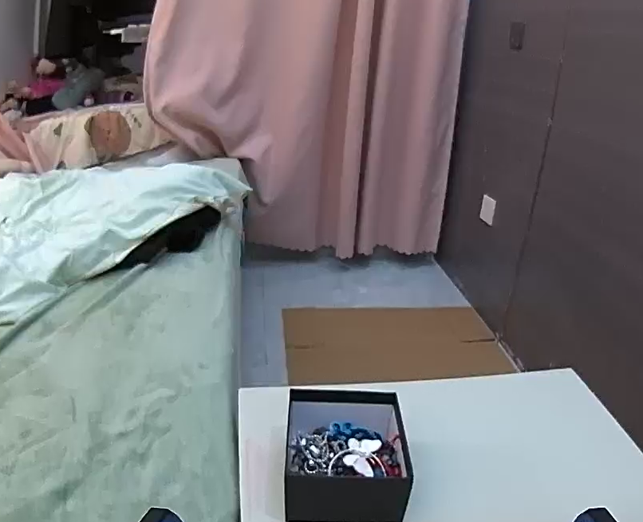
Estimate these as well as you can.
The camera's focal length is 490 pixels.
Operator: From this vantage point, how far off is the spot at pixel x=585, y=361?
Robot: 1.044 meters
Operator: Of the spot at pixel x=549, y=116 and the spot at pixel x=230, y=168, which is a longer way from the camera?
Robot: the spot at pixel x=230, y=168
Operator: The spot at pixel x=290, y=327: how much farther than the spot at pixel x=99, y=313?
Robot: 0.843 meters
Operator: Depth of the spot at pixel x=7, y=245 minus depth of the spot at pixel x=589, y=412?
Robot: 0.324 meters
Operator: The spot at pixel x=549, y=116 to the spot at pixel x=589, y=412, how far?
Robot: 0.985 meters
